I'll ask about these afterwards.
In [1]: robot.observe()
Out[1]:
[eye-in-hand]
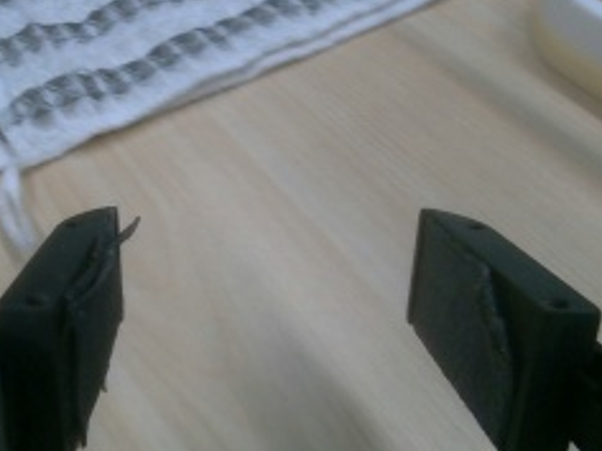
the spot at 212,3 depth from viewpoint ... 217 millimetres
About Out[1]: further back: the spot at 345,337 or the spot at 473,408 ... the spot at 345,337
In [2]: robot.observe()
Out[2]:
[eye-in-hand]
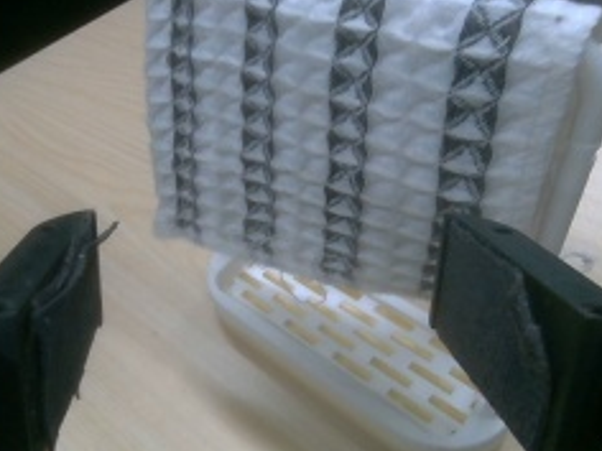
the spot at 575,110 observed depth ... 139 millimetres
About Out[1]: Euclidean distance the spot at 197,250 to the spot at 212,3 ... 113 millimetres
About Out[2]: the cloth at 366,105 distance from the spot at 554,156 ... 49 millimetres
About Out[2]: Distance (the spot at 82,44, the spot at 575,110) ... 553 millimetres
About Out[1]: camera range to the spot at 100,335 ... 79 millimetres
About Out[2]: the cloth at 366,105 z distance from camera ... 161 millimetres
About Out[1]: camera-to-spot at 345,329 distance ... 149 millimetres
